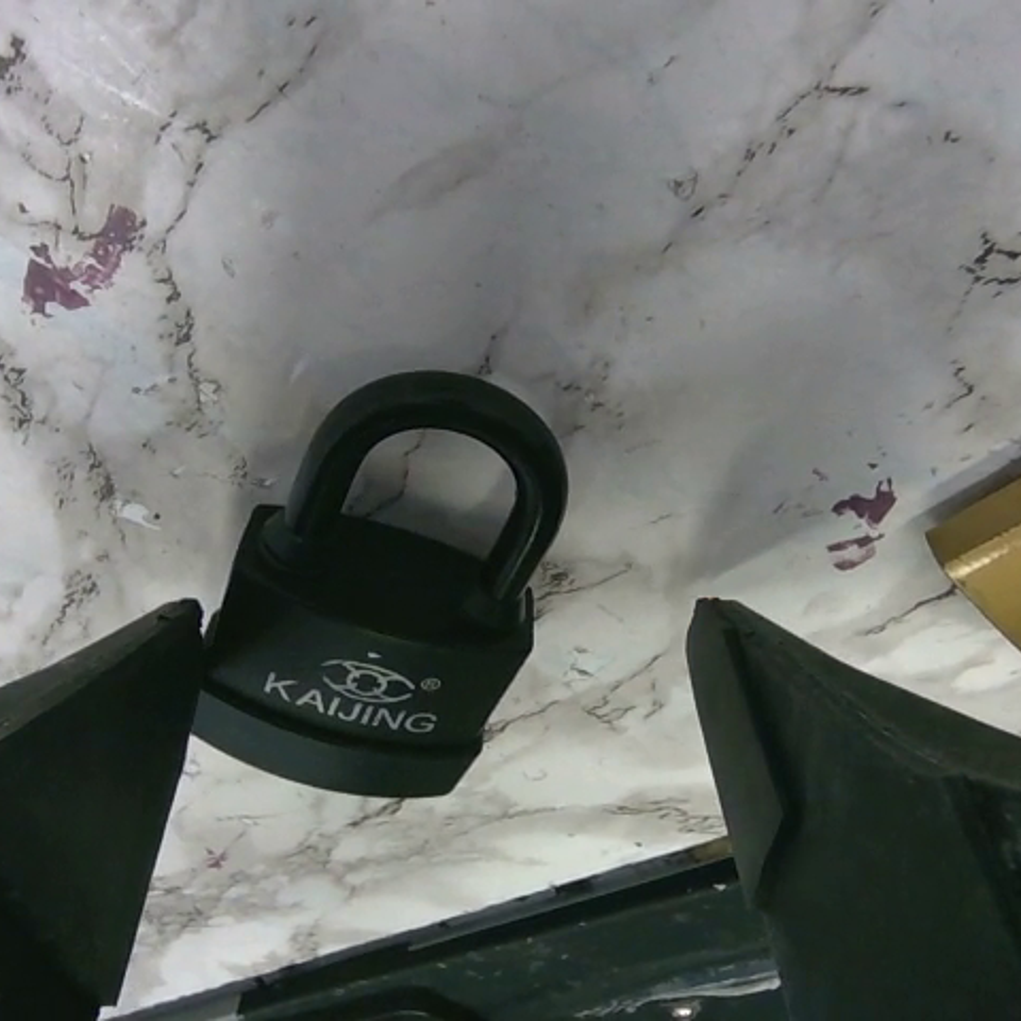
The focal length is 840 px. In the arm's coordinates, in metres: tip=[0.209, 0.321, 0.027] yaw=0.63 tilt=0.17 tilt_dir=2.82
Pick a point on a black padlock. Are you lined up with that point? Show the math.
Black padlock: pixel (366, 643)
Where the gripper would land: (456, 625)
Error right in the picture ≈ -0.013 m
Error up in the picture ≈ 0.007 m (as if seen from straight overhead; perspective puts the point's pixel below the landing spot)
Picture right, in the arm's axes = (cos(yaw), sin(yaw)) = (cos(0.63), sin(0.63)) = (0.808, 0.589)
Picture up, in the arm's axes = (-sin(yaw), cos(yaw)) = (-0.589, 0.808)
Move = error right × picture right + error up × picture up = -0.013 × (0.808, 0.589) + 0.007 × (-0.589, 0.808) = (-0.015, -0.002) m
New position = tip + move = (0.209, 0.321) + (-0.015, -0.002) = (0.194, 0.319) m
Length of the move = √((-0.015)² + (-0.002)²) = 0.015 m
Lined up (within 0.02 m)? 0.015 < 0.02, so yes
